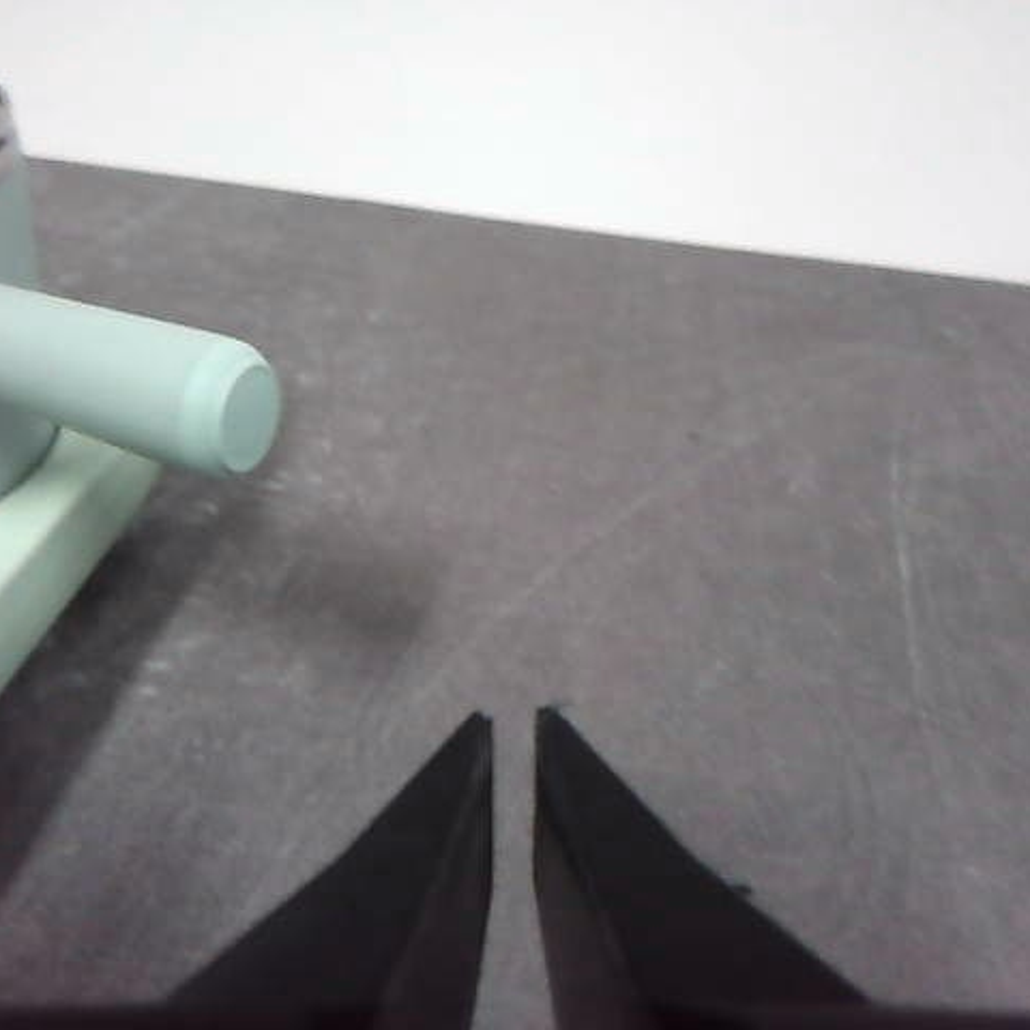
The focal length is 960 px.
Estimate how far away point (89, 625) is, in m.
0.31
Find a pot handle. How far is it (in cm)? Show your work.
Position in the image: (181, 395)
Edges: (75, 428), (105, 309)
Apparent span = sqrt((105 - 75)^2 + (428 - 309)^2) = 123 px
Real span: about 2.8 cm
Depth = focal length * real span / apparent span = 960 * 2.8 / 123 = 21.9 cm
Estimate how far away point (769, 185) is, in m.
0.68
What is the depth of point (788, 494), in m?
0.43
